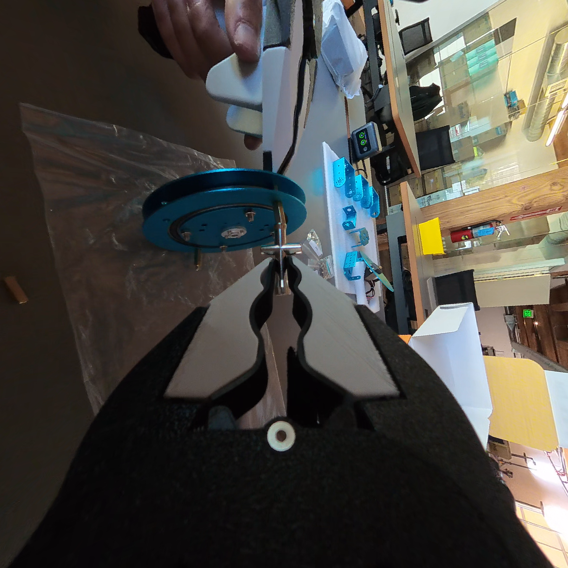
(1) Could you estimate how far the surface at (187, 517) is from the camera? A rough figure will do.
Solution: 0.04 m
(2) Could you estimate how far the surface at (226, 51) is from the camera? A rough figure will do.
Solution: 0.17 m
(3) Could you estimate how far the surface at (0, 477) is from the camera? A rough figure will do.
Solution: 0.12 m
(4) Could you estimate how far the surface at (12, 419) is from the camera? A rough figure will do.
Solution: 0.13 m
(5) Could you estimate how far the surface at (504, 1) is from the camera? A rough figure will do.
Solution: 3.46 m
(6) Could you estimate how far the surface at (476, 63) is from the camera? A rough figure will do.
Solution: 3.71 m
